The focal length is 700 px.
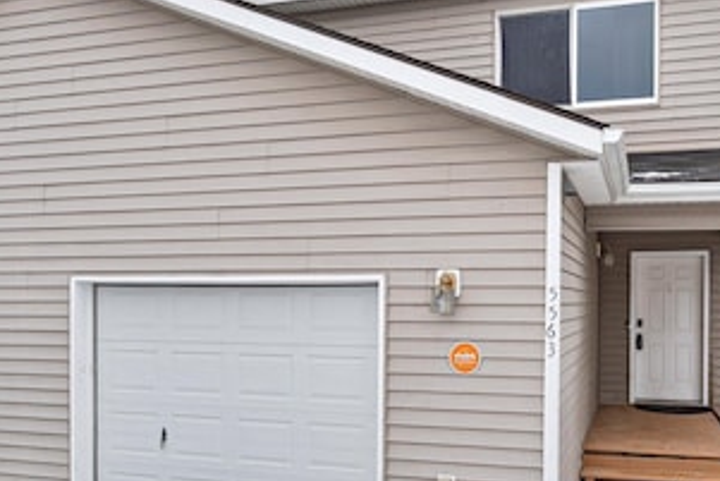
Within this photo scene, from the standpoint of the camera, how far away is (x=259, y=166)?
16.8ft

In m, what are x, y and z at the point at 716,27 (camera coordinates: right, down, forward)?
(3.67, -2.19, 6.90)

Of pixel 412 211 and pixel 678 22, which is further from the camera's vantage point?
pixel 678 22

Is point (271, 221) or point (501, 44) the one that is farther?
point (501, 44)

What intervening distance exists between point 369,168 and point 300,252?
2.58ft

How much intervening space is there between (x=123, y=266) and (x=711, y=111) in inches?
229

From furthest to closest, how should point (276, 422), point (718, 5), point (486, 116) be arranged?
1. point (718, 5)
2. point (276, 422)
3. point (486, 116)

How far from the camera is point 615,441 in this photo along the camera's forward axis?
610 cm

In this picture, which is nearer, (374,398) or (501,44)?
(374,398)

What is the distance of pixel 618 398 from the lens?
8.12 m

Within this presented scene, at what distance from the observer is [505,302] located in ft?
14.7

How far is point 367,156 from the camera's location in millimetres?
4812

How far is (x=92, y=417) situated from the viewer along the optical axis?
5.67 m

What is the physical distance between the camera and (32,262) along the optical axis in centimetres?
578

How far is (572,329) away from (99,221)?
375 cm

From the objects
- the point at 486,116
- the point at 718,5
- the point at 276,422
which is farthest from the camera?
the point at 718,5

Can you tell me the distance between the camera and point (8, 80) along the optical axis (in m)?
5.89

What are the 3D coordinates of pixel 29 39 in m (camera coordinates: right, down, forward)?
(-2.63, -1.62, 5.81)

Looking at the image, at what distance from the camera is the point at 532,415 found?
4.41 metres

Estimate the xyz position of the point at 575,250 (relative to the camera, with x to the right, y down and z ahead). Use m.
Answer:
(1.68, 0.07, 5.32)

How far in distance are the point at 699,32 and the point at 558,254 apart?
160 inches

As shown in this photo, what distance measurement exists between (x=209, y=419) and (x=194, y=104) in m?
2.36

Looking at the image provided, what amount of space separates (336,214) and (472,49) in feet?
12.4
